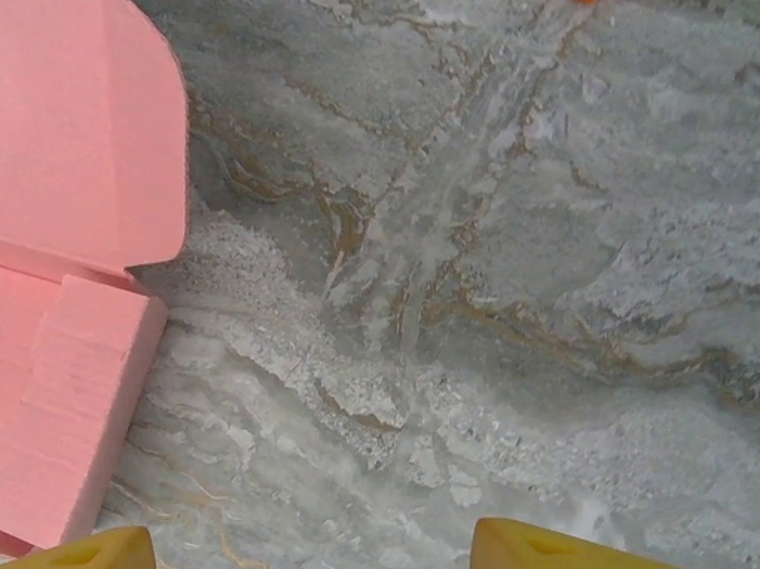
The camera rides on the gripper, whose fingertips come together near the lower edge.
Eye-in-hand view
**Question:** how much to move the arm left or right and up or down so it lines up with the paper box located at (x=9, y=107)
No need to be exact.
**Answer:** Lining the jaws up with the paper box requires a translation of 4 inches left and 2 inches up.

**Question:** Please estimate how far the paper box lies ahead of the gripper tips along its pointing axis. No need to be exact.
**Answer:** The along-axis distance from the fingertips to the paper box works out to 6 inches.

